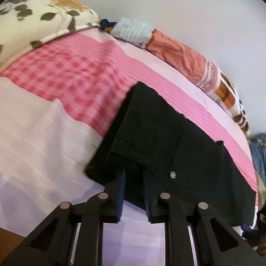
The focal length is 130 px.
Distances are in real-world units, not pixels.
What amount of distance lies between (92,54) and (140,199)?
0.33 metres

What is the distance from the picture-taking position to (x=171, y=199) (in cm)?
7.0

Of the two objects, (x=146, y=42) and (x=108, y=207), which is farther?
(x=146, y=42)

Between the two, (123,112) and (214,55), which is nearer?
(123,112)

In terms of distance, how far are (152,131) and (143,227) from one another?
128 mm

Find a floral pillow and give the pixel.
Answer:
[20, 27]

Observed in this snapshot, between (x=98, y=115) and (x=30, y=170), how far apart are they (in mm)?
116

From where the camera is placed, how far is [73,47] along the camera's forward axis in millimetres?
248

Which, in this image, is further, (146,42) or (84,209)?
(146,42)

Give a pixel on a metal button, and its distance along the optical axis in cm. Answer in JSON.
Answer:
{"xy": [173, 174], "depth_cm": 15.9}

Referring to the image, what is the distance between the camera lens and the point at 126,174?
126mm

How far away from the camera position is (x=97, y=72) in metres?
0.23

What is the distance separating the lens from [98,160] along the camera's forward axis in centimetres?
13.3

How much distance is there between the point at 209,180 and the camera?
0.19 meters

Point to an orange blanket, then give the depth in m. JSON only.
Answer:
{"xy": [184, 55], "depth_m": 0.410}

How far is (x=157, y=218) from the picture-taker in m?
0.06

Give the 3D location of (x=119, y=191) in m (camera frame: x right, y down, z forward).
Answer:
(-0.010, 0.041, 0.082)

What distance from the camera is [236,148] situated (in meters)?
0.41

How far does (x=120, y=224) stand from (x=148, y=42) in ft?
1.76

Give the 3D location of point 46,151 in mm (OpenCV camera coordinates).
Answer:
(-95, 19, 113)
